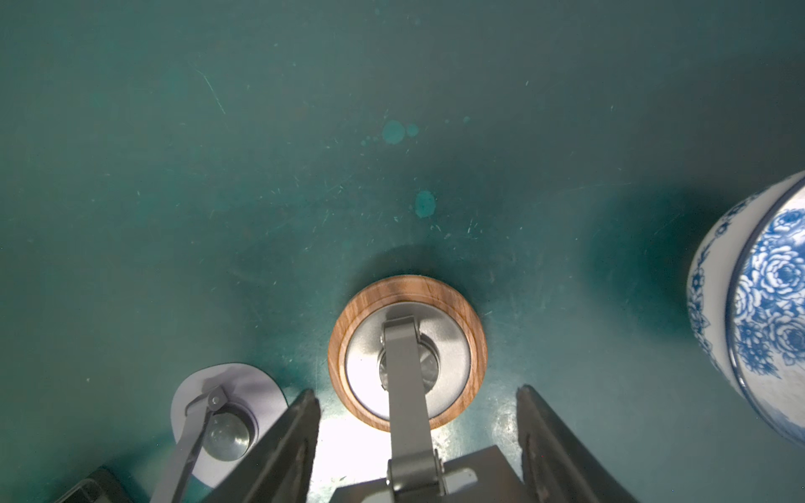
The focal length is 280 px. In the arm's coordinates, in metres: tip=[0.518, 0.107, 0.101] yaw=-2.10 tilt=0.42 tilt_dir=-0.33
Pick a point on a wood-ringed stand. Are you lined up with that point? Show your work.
Wood-ringed stand: pixel (409, 285)
Going straight down, the gripper lands at: (417, 354)
Error right in the picture ≈ -0.007 m
Error up in the picture ≈ 0.025 m
Picture right, in the arm's axes = (cos(yaw), sin(yaw)) = (cos(-2.10), sin(-2.10)) = (-0.505, -0.863)
Picture up, in the arm's axes = (-sin(yaw), cos(yaw)) = (0.863, -0.505)
Move = error right × picture right + error up × picture up = -0.007 × (-0.505, -0.863) + 0.025 × (0.863, -0.505) = (0.025, -0.007) m
New position = tip + move = (0.518, 0.107) + (0.025, -0.007) = (0.543, 0.100) m
Length of the move = √(0.025² + (-0.007)²) = 0.026 m
Lined up (within 0.02 m)? 0.026 ≥ 0.02, so no
